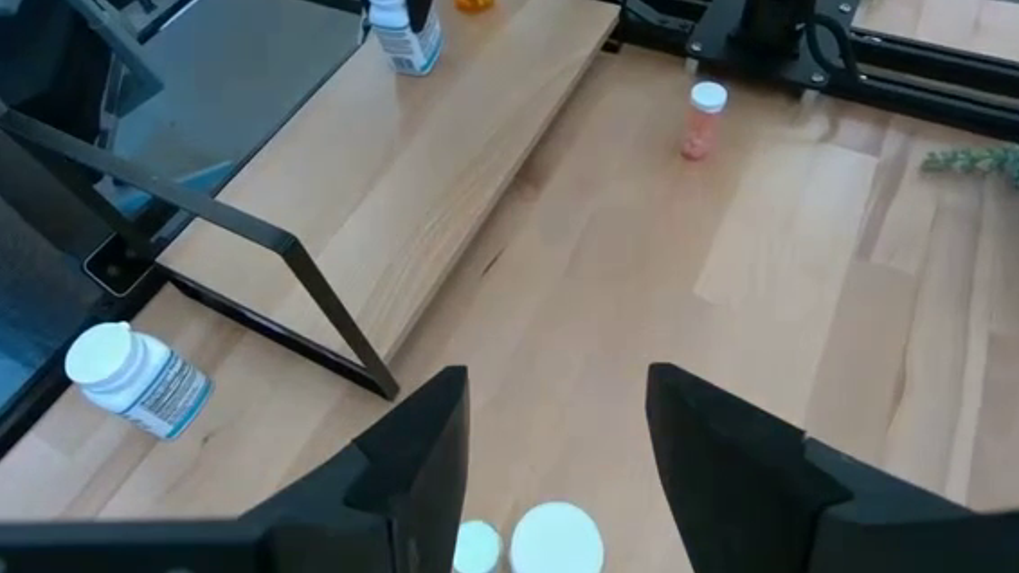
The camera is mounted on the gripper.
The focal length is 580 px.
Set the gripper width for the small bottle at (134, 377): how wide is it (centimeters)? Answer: Looks like 4.9 centimeters.
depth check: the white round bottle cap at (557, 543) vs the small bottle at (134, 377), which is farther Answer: The small bottle, it's more distant.
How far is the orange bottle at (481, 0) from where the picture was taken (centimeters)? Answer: Looks like 54.3 centimeters.
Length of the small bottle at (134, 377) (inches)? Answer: 3.5 inches, roughly.
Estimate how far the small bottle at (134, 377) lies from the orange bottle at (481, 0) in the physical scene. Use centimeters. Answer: roughly 42.9 centimeters
